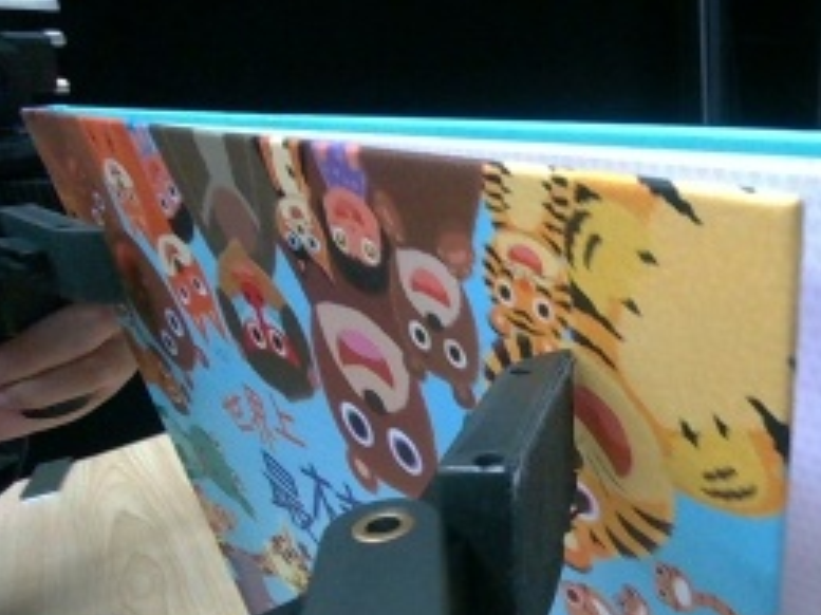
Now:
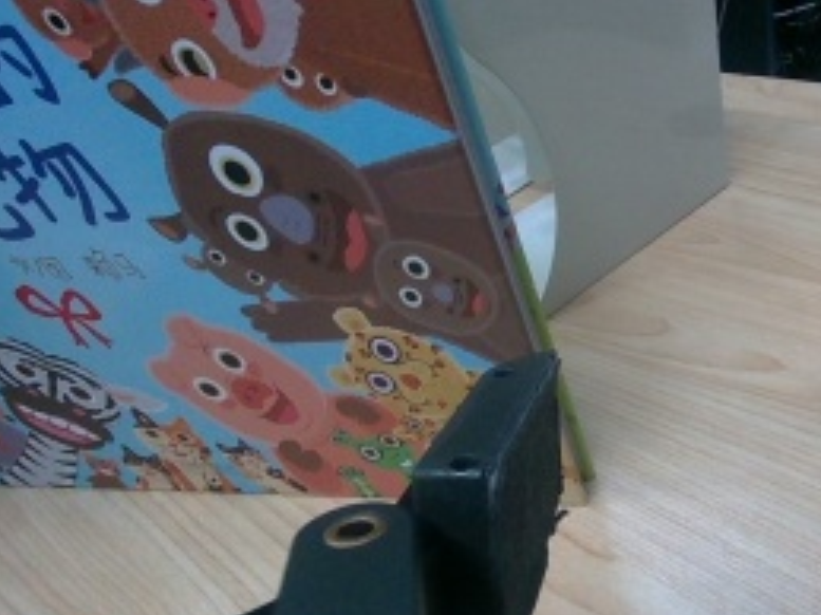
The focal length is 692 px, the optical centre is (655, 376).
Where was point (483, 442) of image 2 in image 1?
on the gripper
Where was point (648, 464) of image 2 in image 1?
out of view
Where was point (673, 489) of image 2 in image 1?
out of view
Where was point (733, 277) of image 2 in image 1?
out of view
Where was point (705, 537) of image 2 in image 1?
out of view
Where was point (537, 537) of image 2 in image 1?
on the gripper
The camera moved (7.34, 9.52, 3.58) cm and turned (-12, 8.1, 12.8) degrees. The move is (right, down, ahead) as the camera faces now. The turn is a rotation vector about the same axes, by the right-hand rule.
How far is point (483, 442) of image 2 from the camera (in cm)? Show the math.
Match in image 1: it moves with the camera, so can't triangulate
Depth ≈ 7.6 cm
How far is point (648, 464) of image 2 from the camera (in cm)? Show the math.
Match in image 1: out of view, so can't triangulate
Depth ≈ 22.3 cm
